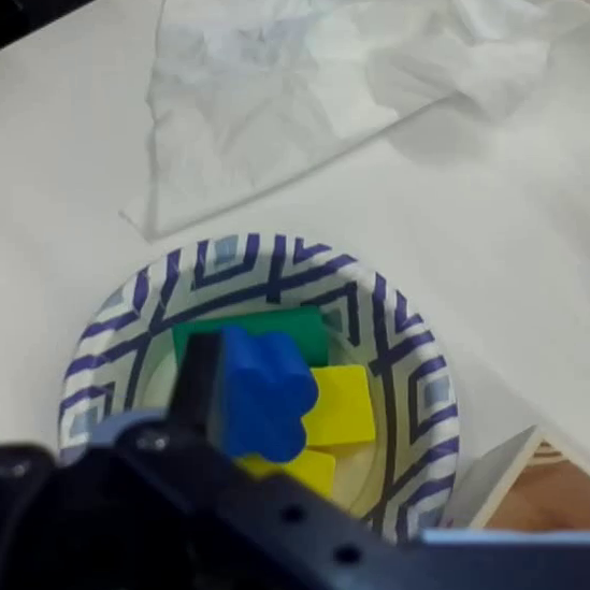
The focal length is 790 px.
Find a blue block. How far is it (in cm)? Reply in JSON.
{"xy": [269, 393], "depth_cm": 27.3}
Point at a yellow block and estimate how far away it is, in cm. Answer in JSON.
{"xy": [336, 422], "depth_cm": 30.4}
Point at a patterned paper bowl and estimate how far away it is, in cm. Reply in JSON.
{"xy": [245, 272], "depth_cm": 32.5}
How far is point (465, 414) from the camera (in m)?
0.35
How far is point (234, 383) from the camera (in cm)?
26.9
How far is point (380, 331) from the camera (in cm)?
32.5
